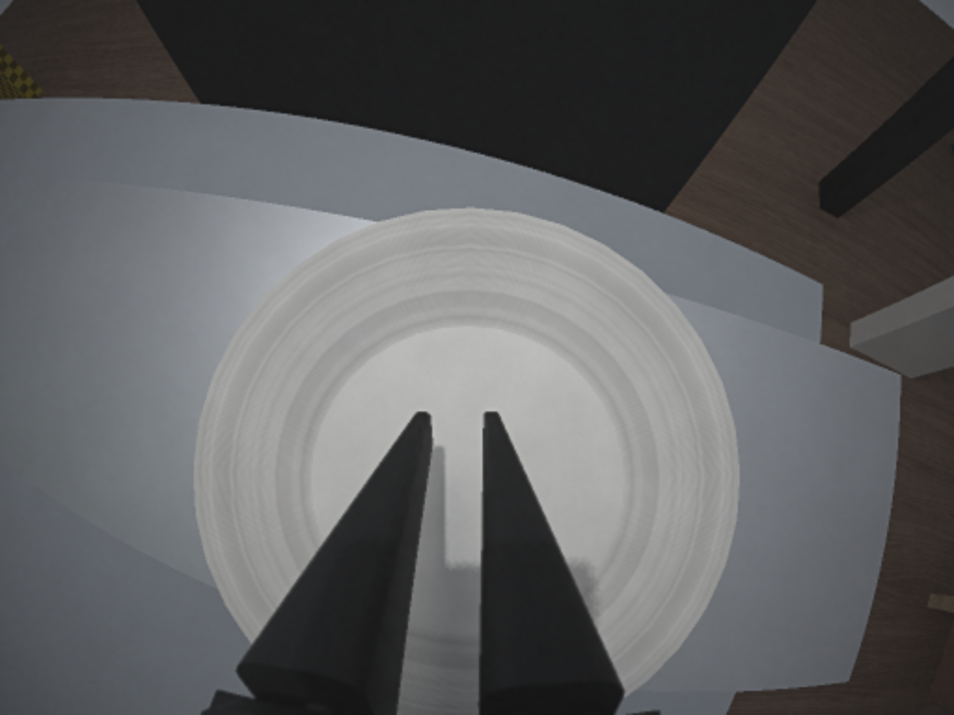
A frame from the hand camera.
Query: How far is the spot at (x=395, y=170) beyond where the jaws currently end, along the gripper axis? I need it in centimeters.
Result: That'd be 12.8 centimetres.
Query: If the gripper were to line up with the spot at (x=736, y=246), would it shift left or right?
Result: Hmm, right.
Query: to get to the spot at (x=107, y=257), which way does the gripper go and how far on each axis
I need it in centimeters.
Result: The fingertips need to go 23.8 centimetres left, 6.0 centimetres up and 9.1 centimetres forward.
